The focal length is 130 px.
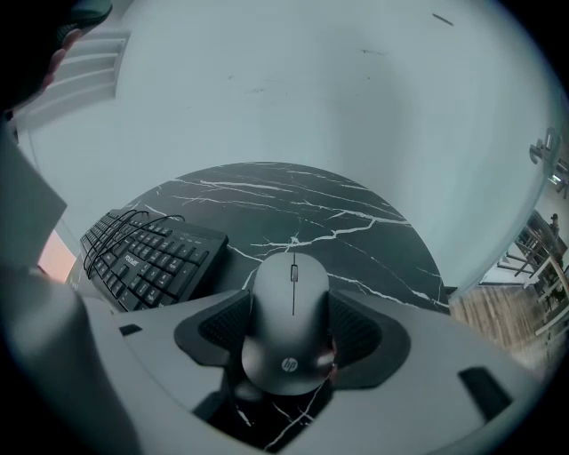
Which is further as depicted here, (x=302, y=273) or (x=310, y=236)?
(x=310, y=236)

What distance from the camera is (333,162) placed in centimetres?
45.5

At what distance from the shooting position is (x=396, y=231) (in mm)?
197

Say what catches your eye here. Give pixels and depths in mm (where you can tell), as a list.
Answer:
- black keyboard (147, 258)
- round black marble desk (364, 227): 207 mm
- grey oval mouse (289, 351)

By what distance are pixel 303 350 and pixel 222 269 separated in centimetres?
12.3

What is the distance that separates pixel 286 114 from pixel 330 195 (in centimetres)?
35.9

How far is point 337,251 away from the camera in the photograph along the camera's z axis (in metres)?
0.170

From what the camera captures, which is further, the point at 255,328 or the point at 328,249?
the point at 328,249

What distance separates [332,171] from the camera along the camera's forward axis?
1.562 feet

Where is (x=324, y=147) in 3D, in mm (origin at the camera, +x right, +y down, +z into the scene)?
(137, -283, 434)

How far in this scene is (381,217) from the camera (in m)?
0.228

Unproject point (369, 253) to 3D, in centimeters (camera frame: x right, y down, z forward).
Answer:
(11.3, 3.8, 16.5)

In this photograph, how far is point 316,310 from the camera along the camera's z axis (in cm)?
7.9

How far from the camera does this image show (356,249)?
171 millimetres

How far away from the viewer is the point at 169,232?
15.4cm

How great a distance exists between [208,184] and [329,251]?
1.242 feet

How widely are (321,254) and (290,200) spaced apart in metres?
0.143

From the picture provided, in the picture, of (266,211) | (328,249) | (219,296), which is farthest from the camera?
(266,211)
